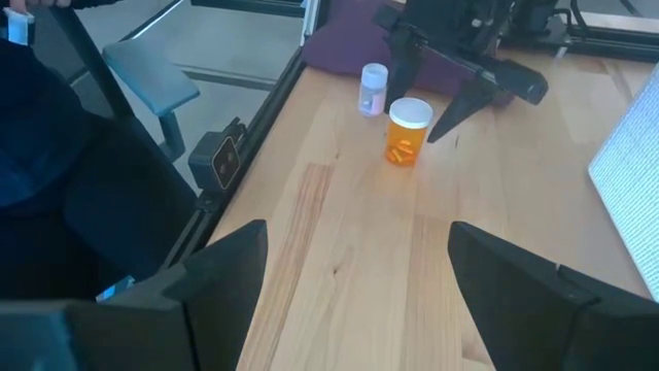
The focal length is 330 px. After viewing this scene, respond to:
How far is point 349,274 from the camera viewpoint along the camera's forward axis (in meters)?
0.300

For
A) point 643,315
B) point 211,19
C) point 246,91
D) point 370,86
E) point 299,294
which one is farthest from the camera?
point 211,19

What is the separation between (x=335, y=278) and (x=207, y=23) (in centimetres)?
276.3

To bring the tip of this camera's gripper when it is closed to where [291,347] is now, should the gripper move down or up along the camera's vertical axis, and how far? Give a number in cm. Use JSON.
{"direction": "down", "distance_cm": 10.8}

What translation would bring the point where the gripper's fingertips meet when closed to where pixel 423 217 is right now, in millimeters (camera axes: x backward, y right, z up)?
(-232, 87, -15)

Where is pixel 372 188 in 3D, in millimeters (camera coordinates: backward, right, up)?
(-366, 48, -3)

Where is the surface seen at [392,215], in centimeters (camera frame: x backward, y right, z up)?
(-34.2, 6.6, -3.1)

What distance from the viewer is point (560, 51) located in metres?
0.553

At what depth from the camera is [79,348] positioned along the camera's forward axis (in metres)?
0.036

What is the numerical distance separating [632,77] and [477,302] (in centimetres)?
64.3

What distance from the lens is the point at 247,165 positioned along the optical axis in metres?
0.381

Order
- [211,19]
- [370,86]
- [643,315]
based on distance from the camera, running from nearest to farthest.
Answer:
[643,315], [370,86], [211,19]

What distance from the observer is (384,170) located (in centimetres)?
38.4

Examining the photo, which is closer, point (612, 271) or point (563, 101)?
point (612, 271)

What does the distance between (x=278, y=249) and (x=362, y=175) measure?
0.129m

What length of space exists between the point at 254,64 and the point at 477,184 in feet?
6.690

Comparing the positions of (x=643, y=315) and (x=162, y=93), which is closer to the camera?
(x=643, y=315)

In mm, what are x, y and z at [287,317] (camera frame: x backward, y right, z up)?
(-274, -34, -109)

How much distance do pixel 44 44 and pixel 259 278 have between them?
609 mm

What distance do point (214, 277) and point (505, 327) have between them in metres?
0.068

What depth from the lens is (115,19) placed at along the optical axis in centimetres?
253.5

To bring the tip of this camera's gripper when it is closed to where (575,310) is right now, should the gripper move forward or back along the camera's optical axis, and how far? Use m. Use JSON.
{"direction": "back", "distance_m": 0.050}

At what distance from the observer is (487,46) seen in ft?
0.984

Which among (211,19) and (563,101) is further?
(211,19)

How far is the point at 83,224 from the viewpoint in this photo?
1.462 ft

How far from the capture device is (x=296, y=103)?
465mm

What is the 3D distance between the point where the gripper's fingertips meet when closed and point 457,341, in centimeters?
20.8
